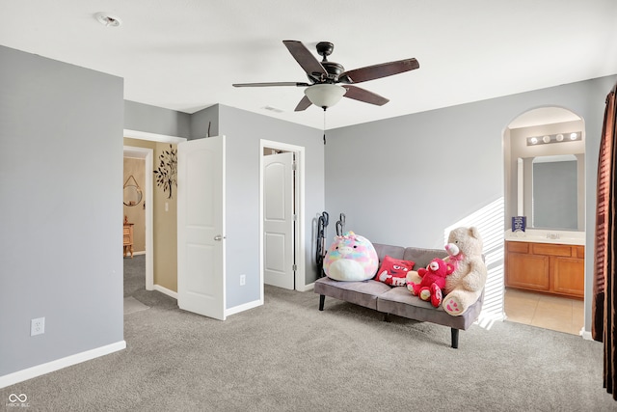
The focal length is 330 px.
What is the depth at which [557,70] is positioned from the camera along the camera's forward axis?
2.88m

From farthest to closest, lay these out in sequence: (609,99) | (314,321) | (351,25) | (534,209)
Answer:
(534,209), (314,321), (609,99), (351,25)

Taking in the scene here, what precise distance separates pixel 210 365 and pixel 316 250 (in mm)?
2647

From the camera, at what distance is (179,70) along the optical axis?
9.34 feet

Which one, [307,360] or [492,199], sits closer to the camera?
[307,360]

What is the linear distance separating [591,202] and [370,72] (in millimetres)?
2551

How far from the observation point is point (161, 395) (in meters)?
2.27

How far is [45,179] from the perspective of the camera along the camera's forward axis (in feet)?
8.49

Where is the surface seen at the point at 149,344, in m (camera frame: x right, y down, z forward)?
(-1.47, 1.29, 3.05)

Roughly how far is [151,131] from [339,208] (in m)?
2.79

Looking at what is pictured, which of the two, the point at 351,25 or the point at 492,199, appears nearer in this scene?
the point at 351,25

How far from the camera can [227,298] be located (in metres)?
3.87

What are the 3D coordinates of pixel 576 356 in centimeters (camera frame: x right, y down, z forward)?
(226, 126, 275)

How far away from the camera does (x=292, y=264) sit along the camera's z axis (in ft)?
16.3

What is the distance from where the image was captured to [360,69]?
7.03 ft

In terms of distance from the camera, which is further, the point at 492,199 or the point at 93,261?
the point at 492,199

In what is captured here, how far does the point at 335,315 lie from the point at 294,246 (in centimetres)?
147

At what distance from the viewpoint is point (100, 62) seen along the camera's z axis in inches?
105

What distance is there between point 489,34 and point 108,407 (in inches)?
140

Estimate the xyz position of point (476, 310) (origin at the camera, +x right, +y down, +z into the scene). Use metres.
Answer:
(1.60, 0.99, 3.11)

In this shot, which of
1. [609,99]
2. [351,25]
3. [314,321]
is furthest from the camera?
[314,321]

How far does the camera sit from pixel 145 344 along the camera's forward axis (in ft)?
10.0

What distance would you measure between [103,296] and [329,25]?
288 centimetres
